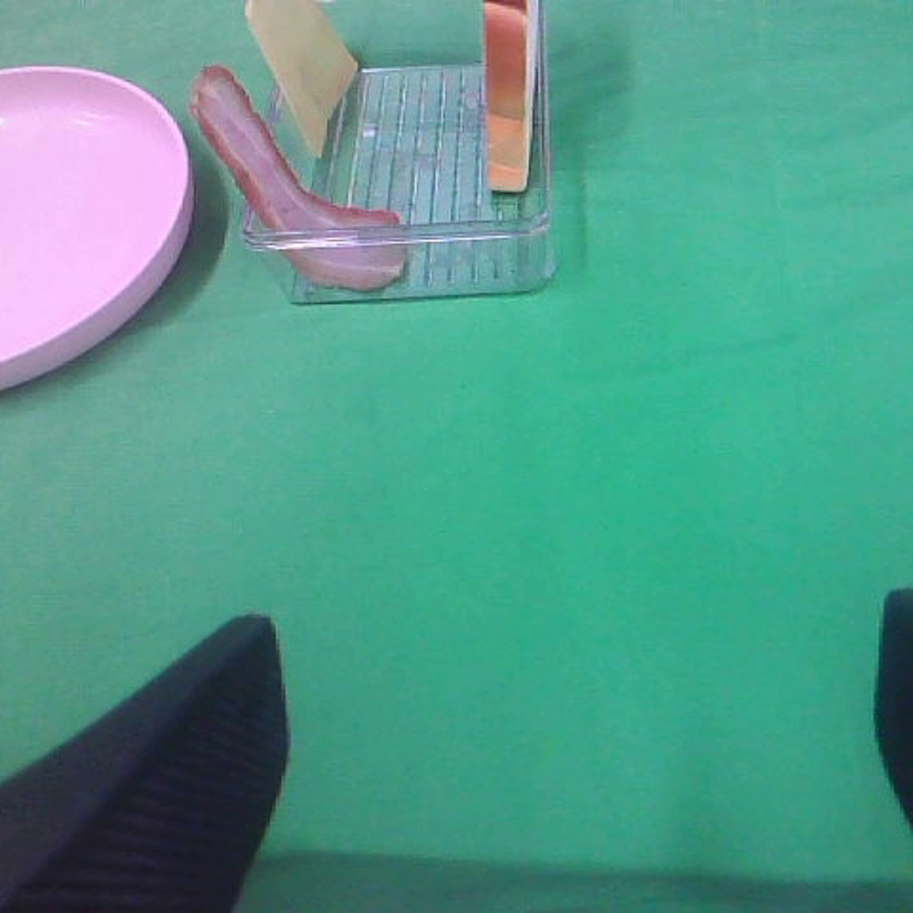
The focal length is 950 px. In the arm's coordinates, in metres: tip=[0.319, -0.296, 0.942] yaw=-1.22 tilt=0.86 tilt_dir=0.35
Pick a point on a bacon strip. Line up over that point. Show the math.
Bacon strip: at (219, 105)
Going straight down, the gripper lands at: (546, 836)
Error right in the image: about -0.131 m
Error up in the image: about 0.265 m
Image right, in the arm's axes = (cos(yaw), sin(yaw)) = (cos(-1.22), sin(-1.22)) = (0.344, -0.939)
Image up, in the arm's axes = (-sin(yaw), cos(yaw)) = (0.939, 0.344)
Move = error right * image right + error up * image up = -0.131 * (0.344, -0.939) + 0.265 * (0.939, 0.344) = (0.204, 0.214) m
Target = tip + move = (0.319, -0.296) + (0.204, 0.214) = (0.523, -0.082) m
Distance to move = sqrt(0.204^2 + 0.214^2) = 0.296 m
Lined up already (within 0.02 m)? 0.296 >= 0.02, so no
